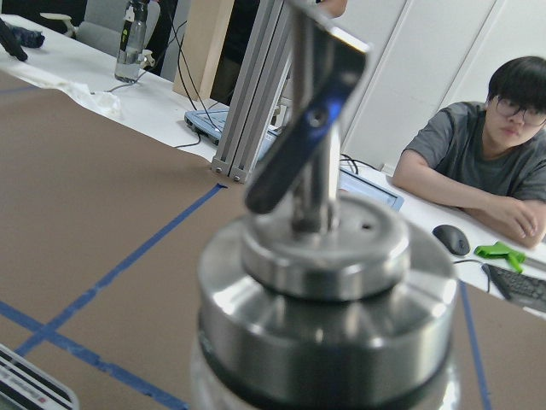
If I'm looking through this camera, how far away is pixel 501,89? (Unit: cm) No need to be exact. Don't use digits.
Answer: One hundred eleven centimetres.
Compute the depth difference, pixel 490,157 minus pixel 123,175. (Unit: cm) No need to be exact. Don't use digits.
Answer: Sixty-six centimetres.
depth check: pixel 53,43 vs pixel 74,90, which is farther
Answer: Pixel 53,43.
